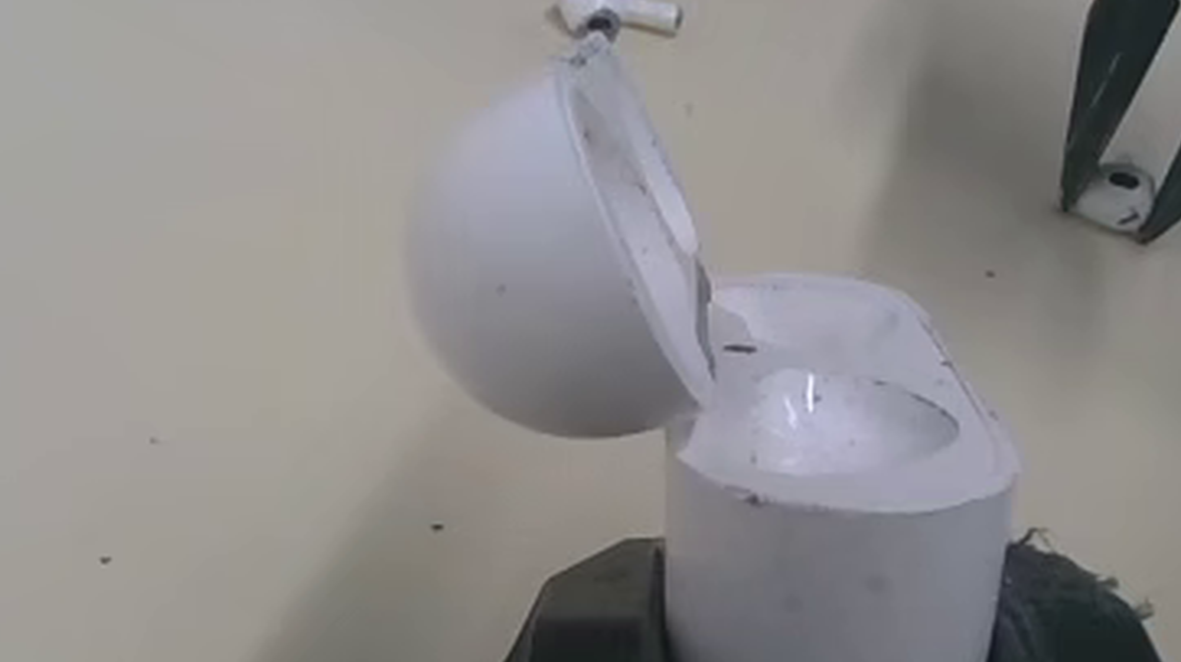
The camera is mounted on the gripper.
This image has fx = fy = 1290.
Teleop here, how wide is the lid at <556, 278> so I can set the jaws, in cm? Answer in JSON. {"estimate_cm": 1.9}
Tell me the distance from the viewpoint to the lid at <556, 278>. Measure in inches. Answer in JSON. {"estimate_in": 2.9}
